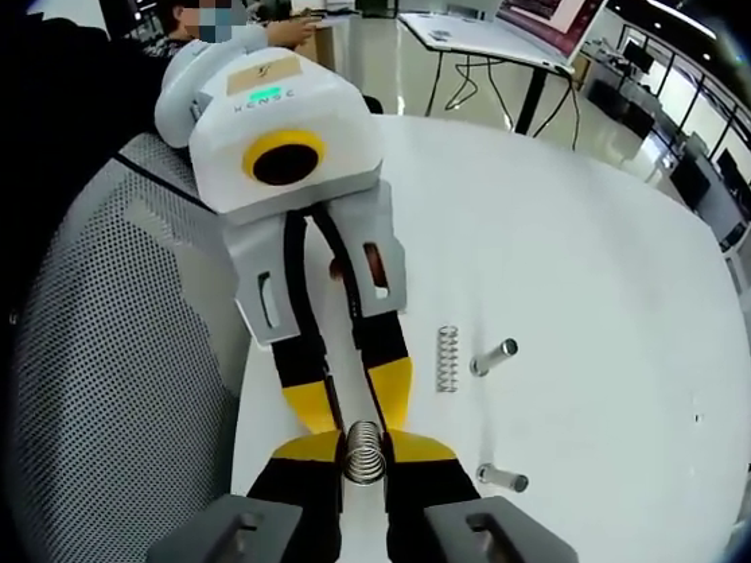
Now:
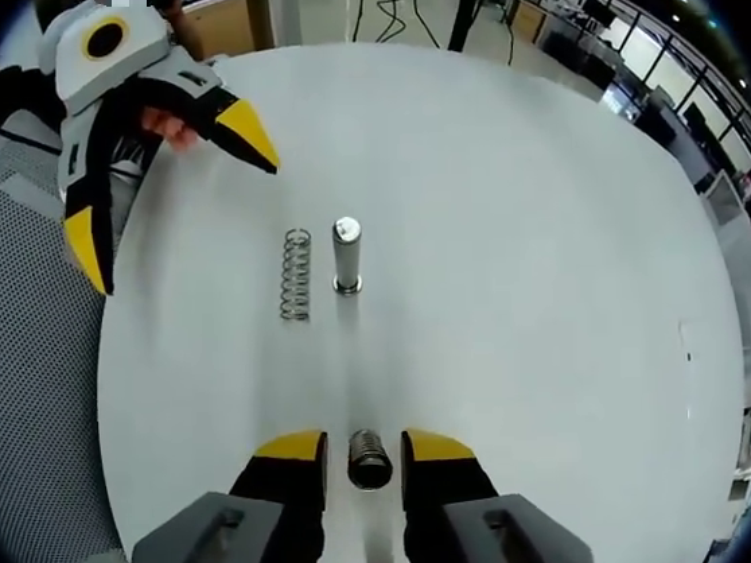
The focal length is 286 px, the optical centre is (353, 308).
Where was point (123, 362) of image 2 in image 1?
[277, 412]
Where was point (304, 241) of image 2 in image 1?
[451, 332]
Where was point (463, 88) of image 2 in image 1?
[547, 185]
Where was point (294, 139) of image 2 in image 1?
[429, 231]
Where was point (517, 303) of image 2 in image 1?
[580, 383]
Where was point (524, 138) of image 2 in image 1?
[592, 239]
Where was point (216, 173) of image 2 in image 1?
hidden
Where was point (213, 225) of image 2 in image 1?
hidden
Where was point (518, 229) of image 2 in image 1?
[585, 327]
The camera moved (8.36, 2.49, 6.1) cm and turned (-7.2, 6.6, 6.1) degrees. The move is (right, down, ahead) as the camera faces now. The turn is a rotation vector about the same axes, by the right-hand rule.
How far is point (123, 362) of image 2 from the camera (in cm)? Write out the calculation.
Same point in image 1: (277, 412)
Lens distortion: too large to triangulate
Estimated depth: about 14.7 cm
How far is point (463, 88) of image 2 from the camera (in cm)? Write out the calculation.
Same point in image 1: (547, 185)
Lens distortion: too large to triangulate
Estimated depth: about 24.3 cm
